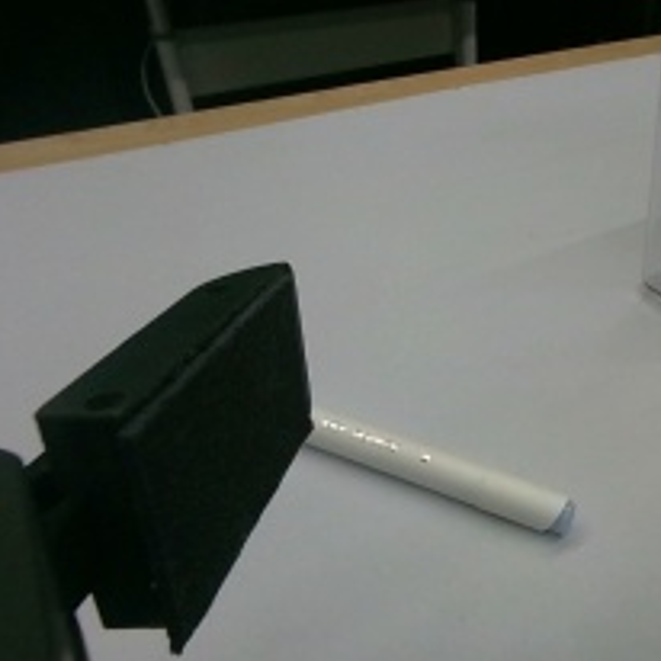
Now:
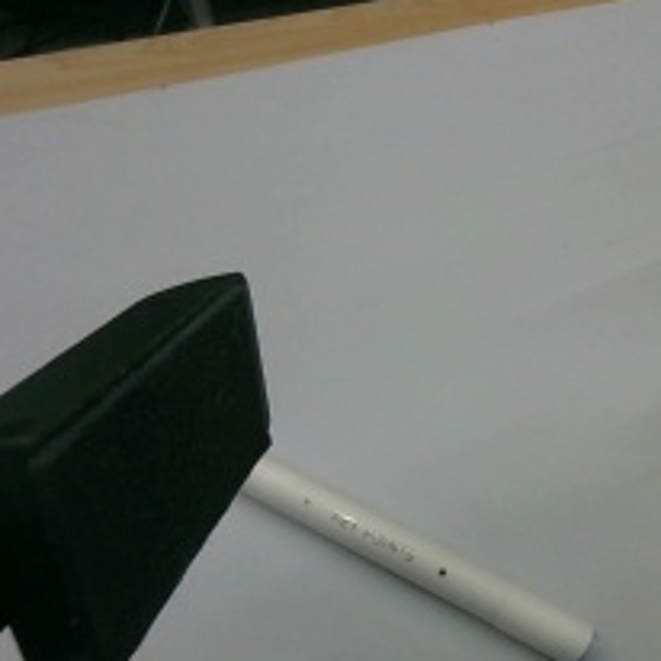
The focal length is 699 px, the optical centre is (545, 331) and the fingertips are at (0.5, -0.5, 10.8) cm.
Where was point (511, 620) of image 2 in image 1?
[488, 497]
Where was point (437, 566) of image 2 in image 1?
[418, 456]
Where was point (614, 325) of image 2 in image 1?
[574, 280]
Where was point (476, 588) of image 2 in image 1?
[454, 472]
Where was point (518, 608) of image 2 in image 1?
[494, 485]
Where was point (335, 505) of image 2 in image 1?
[329, 419]
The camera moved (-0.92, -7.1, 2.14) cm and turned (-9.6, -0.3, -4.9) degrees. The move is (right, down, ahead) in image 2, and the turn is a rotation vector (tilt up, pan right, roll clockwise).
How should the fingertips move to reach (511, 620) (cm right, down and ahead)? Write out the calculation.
Match in image 1: (488, 497)
Lens distortion: small
Corrected for the turn = (488, 497) rotated by (9.6, 0.3, 4.9) degrees = (484, 372)
Parallax in y = 372 - 620 = -248 px
Pixels from centre = 372 - 331 = 41 px
Depth = (focal length * move down - pixels from centre * move ahead) / parallax = (699 * (-7.1) - 41 * 2.14) / (-248) = (-4962.9 - 87.74) / (-248) = -5050.64 / (-248) = 20.4 cm
Right of the camera = (x - centre x) * depth / focal length = (511 - 545) * 20.4 / 699 = -1.0 cm
Down from the camera = (y - centre y) * depth / focal length = (620 - 331) * 20.4 / 699 = 8.4 cm
Offset = (right, down, depth) - fingertips = (-1.0, 8.4, 20.4) - (0.5, -0.5, 10.8) = (-1.5, 8.9, 9.6) cm
Between the fingers? no
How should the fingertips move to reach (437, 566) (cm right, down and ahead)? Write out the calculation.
Match in image 1: (418, 456)
Lens distortion: small
Corrected for the turn = (418, 456) rotated by (9.6, 0.3, 4.9) degrees = (418, 327)
Parallax in y = 327 - 566 = -239 px
Pixels from centre = 327 - 331 = -4 px
Depth = (focal length * move down - pixels from centre * move ahead) / parallax = (699 * (-7.1) - (-4) * 2.14) / (-239) = (-4962.9 - (-8.56)) / (-239) = -4954.34 / (-239) = 20.7 cm
Right of the camera = (x - centre x) * depth / focal length = (437 - 545) * 20.7 / 699 = -3.2 cm
Down from the camera = (y - centre y) * depth / focal length = (566 - 331) * 20.7 / 699 = 7.0 cm
Offset = (right, down, depth) - fingertips = (-3.2, 7.0, 20.7) - (0.5, -0.5, 10.8) = (-3.7, 7.5, 9.9) cm
Between the fingers? no
